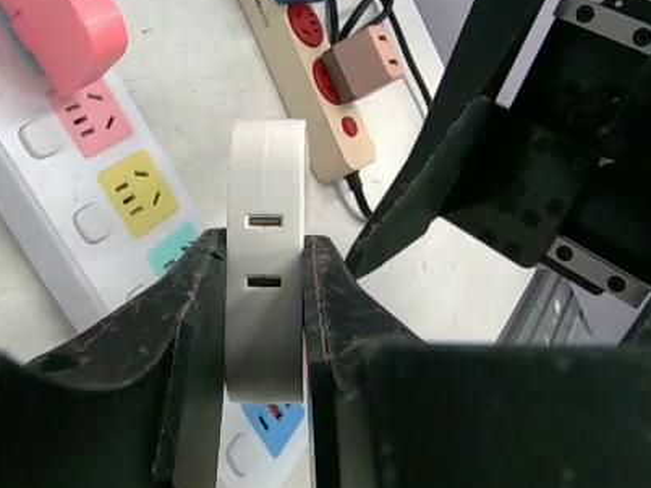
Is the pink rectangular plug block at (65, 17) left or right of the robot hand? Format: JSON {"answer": "left"}
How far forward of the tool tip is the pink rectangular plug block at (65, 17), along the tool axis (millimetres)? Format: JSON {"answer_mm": 115}
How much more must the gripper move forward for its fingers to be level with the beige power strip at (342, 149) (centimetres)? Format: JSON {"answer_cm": 21.4}
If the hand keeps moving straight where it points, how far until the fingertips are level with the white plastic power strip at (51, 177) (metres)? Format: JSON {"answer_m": 0.086}
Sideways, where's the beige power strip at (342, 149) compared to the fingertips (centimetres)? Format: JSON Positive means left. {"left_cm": -3.9}
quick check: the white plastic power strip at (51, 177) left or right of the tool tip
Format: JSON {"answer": "left"}
